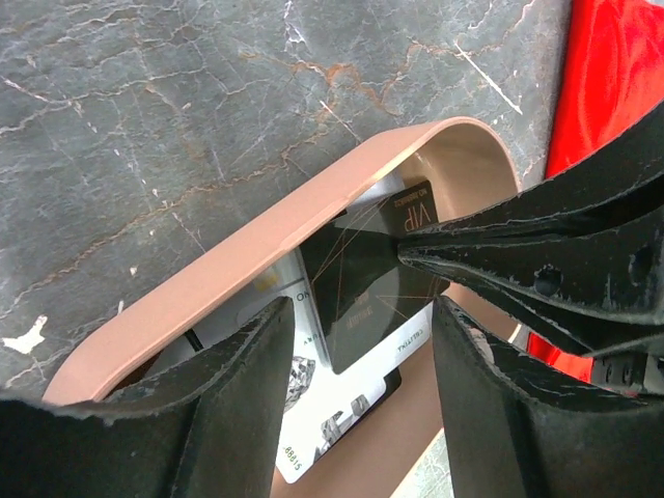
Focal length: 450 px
### Depth to pixel (476,275), please.
Pixel (476,275) sits about 15.5 centimetres away.

### i need the depth for pixel (71,71)
Roughly 12.6 centimetres.

### How far into the scene is pixel (324,78), counting from the camera?
Roughly 17.4 centimetres from the viewpoint.

### Please tell me the depth of pixel (543,287) as seen from the camera.
It's 11.4 centimetres away.

